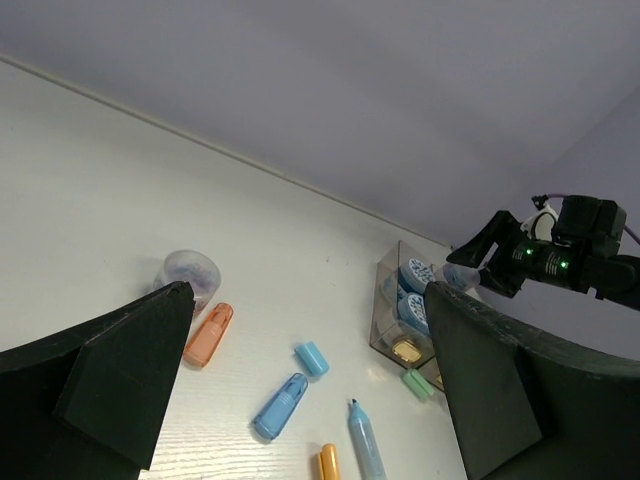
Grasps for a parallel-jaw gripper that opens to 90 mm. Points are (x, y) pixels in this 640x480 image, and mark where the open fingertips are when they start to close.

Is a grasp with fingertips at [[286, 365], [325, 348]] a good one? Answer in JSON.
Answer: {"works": true}

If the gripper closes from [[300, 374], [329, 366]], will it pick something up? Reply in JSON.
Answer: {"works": true}

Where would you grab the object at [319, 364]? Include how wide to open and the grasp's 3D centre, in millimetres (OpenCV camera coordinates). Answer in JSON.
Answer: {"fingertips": [[293, 371], [327, 355]], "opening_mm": 63, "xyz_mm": [-14, 139, 464]}

